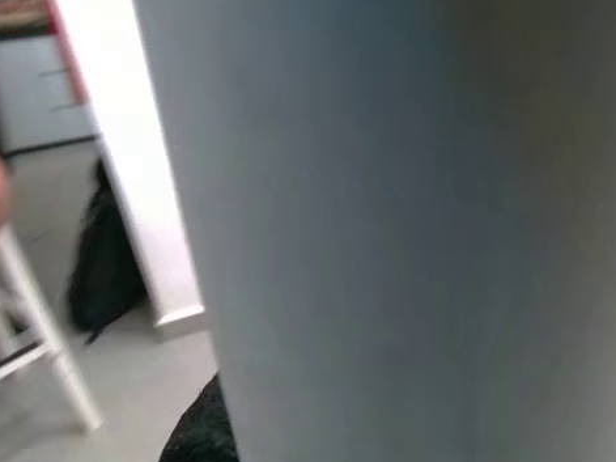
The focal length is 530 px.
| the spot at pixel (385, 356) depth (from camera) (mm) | 53 |
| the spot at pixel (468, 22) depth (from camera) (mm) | 40 |
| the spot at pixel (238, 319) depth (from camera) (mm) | 63 |
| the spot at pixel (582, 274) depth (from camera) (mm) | 46 |
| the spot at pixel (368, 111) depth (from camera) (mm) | 45 |
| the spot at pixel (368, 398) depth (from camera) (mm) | 57 |
